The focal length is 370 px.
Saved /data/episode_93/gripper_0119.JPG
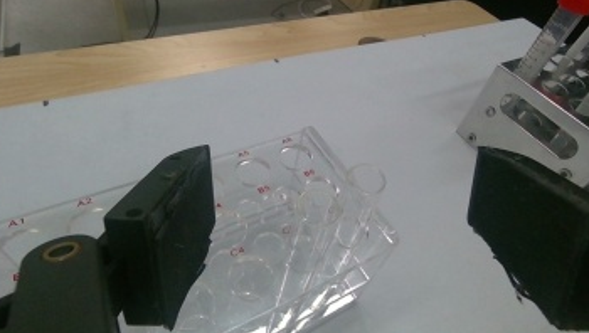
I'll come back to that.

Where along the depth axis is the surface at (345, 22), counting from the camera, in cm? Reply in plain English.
48.1 cm.

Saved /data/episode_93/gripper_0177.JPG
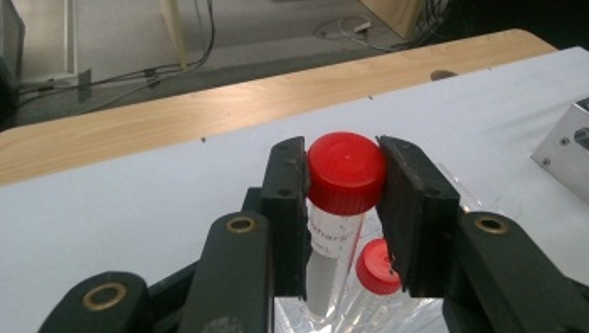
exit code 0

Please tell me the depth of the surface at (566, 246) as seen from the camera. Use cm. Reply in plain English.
Looks like 30.9 cm.

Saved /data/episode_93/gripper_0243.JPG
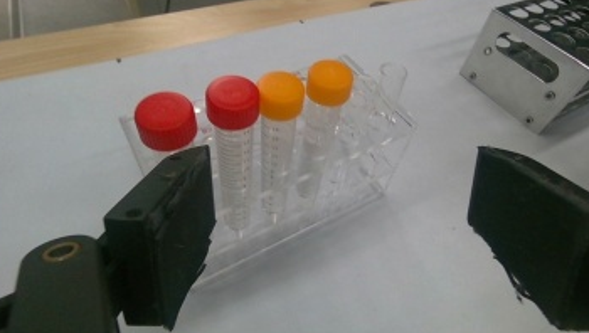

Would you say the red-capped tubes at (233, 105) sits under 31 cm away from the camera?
Yes

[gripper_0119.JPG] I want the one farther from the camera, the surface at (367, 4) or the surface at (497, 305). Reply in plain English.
The surface at (367, 4).

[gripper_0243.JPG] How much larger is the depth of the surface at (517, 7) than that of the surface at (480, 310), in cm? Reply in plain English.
My estimate is 10.6 cm.

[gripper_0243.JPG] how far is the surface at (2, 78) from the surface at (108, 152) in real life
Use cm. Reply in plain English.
Approximately 16.9 cm.

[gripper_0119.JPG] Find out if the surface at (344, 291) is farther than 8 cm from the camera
Yes

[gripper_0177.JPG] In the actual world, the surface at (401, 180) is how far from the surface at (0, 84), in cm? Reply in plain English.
Roughly 147.4 cm in a straight line.

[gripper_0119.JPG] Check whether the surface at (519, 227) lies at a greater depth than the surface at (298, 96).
No

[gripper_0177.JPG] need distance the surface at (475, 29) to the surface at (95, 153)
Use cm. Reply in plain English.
roughly 145.6 cm

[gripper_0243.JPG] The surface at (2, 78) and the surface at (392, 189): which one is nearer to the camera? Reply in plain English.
The surface at (392, 189) is nearer.

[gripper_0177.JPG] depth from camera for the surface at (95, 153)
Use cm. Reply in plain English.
Looks like 37.1 cm.

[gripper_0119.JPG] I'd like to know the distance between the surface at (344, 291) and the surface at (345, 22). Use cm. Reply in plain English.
Looks like 38.4 cm.

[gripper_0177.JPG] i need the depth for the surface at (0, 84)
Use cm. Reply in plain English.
It's about 117.7 cm away.

